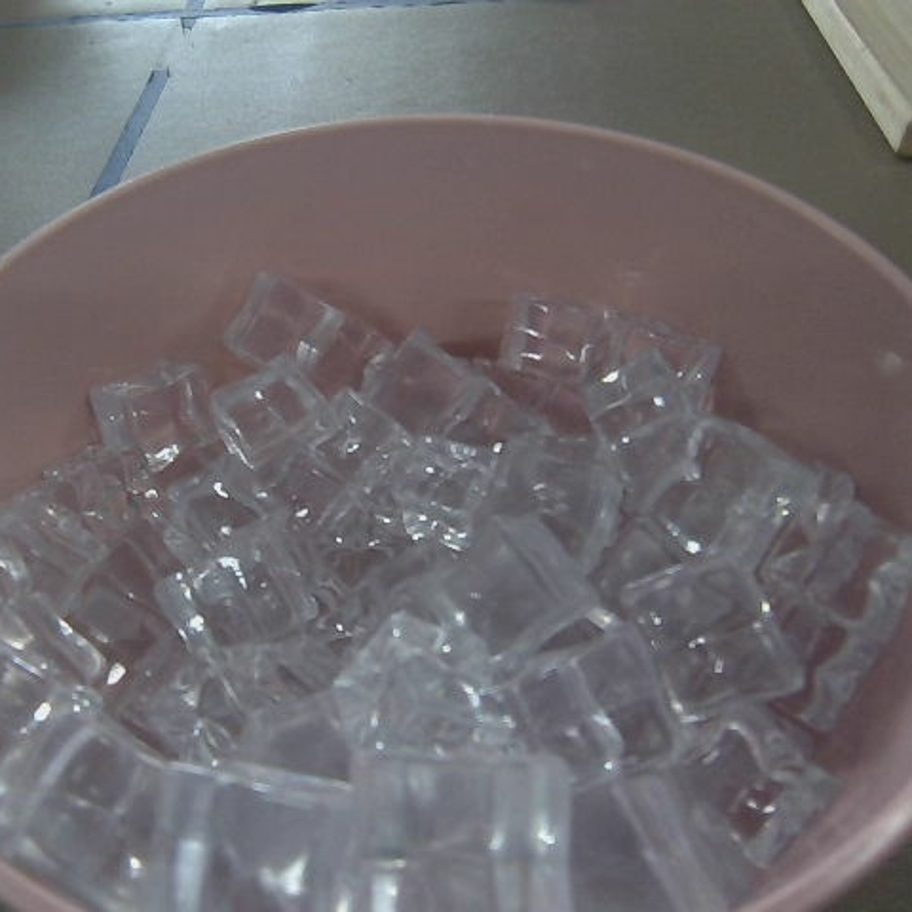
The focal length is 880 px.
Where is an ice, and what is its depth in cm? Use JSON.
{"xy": [466, 835], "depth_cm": 10.3}
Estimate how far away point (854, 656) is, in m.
0.15
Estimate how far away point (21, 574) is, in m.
0.17
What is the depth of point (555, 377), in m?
0.23
